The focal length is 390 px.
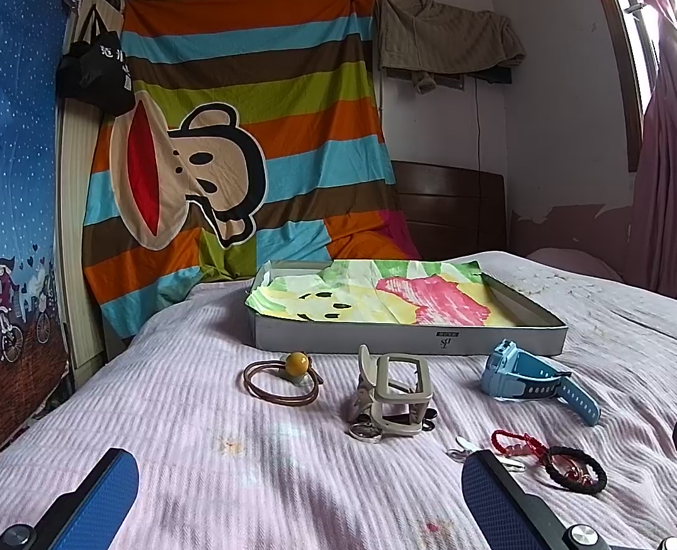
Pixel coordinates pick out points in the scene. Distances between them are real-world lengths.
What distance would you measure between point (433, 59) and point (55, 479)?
2.135 meters

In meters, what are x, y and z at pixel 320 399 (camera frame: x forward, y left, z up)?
(0.265, 0.012, -0.088)

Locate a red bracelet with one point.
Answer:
[515,443]

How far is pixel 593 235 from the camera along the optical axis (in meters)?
1.314

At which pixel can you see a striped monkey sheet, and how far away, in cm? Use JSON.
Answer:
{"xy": [244, 156], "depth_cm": 161.0}

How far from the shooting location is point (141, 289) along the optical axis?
1273mm

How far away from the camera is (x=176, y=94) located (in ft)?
4.973

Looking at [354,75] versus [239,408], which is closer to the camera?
[239,408]

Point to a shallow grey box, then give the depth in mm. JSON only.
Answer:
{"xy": [408, 339], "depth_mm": 355}

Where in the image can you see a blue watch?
[534,377]

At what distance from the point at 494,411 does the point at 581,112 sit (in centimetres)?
163.9

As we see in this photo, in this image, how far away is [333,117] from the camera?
1.672 metres

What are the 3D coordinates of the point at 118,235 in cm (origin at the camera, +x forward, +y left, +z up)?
(127.9, 81.0, 17.7)

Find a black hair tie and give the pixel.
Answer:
(576, 474)

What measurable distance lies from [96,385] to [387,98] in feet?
6.444

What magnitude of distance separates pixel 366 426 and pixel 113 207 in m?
1.420

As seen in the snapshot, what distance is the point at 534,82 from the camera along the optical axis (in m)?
1.638

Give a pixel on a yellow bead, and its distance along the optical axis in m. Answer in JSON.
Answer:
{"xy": [297, 363], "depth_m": 0.285}

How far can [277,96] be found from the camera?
5.466ft

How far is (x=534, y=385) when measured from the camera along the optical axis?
280 mm

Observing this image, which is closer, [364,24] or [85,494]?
[85,494]

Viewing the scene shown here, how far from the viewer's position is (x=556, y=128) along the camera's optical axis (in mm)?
1527
